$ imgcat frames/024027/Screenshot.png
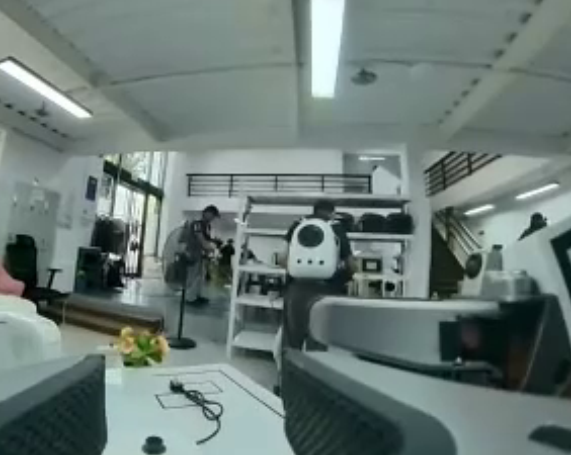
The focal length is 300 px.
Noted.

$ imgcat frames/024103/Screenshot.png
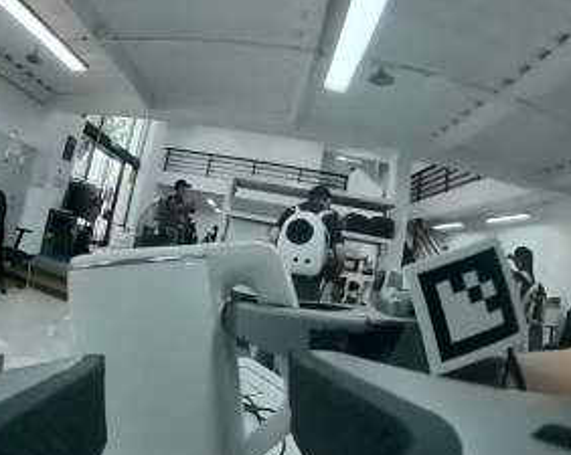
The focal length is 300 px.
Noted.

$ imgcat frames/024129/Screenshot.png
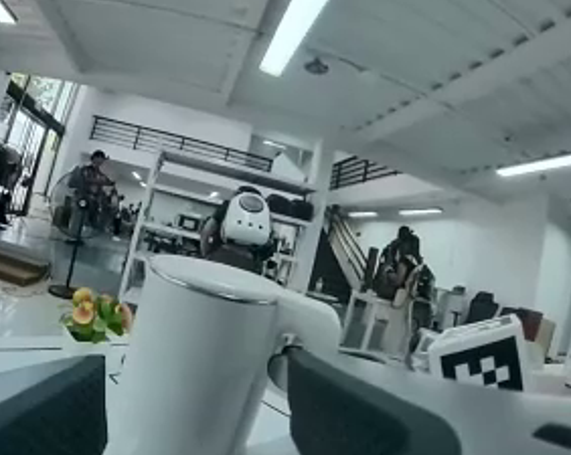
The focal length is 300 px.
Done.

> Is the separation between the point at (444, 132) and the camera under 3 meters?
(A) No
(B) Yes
A
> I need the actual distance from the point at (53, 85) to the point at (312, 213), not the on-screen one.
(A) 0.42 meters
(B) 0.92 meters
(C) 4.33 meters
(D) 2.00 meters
C
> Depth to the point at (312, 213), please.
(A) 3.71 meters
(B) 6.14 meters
A
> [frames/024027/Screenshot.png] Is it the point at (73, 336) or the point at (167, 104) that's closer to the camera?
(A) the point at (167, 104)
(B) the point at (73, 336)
B
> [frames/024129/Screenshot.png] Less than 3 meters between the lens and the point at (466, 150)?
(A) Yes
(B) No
B
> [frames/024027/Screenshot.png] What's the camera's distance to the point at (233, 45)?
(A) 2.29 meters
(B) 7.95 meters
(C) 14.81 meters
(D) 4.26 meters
A
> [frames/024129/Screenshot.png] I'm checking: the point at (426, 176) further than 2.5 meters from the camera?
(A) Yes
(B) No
A
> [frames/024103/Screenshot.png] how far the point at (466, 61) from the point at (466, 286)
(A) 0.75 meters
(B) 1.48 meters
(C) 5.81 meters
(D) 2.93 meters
D
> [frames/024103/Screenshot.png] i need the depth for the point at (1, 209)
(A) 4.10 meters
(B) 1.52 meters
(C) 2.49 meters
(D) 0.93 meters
C
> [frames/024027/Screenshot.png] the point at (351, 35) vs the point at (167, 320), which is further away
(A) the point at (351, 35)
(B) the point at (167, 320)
B
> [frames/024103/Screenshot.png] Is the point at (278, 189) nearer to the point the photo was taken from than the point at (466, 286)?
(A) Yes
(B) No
B
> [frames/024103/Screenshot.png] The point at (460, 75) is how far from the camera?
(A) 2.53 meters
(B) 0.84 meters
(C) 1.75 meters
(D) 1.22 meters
A
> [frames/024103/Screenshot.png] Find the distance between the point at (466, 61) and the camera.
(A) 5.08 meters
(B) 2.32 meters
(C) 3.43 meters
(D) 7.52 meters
B
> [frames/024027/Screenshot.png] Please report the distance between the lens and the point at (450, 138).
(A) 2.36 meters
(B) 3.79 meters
B
